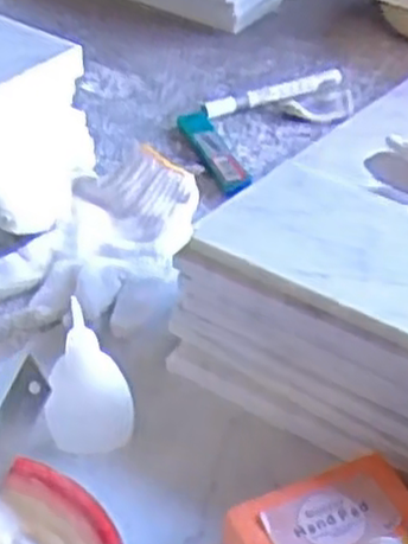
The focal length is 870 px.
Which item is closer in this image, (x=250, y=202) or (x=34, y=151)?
(x=250, y=202)

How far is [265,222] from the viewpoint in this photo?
1.607 feet

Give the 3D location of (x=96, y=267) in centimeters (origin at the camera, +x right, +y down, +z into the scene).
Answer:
(-6.9, -0.2, 58.6)

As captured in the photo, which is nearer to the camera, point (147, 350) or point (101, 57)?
point (147, 350)

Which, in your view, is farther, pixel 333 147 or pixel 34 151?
pixel 333 147

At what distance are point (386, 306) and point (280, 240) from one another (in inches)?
2.85

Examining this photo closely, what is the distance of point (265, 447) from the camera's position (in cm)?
48.7

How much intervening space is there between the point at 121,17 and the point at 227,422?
1.783 feet

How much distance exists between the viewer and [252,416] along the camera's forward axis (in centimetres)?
49.7

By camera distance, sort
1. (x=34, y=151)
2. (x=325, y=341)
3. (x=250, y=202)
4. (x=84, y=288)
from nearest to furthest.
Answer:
(x=325, y=341)
(x=250, y=202)
(x=84, y=288)
(x=34, y=151)

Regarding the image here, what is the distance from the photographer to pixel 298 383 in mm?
479

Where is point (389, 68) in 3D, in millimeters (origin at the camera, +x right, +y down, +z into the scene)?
(183, -198, 873)

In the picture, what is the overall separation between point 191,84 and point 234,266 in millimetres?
395

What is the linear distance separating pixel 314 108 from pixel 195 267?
34.6 centimetres

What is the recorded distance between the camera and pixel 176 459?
478 millimetres

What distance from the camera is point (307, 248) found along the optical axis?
473mm

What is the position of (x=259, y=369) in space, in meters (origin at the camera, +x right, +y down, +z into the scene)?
(0.031, 0.055, 0.493)

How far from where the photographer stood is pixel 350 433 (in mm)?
463

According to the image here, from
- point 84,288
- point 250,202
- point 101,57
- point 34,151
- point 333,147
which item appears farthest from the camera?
point 101,57

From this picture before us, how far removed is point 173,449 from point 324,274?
130 mm

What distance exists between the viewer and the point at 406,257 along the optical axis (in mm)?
468

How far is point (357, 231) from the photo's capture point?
1.599ft

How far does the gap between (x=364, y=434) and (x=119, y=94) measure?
45.9 centimetres
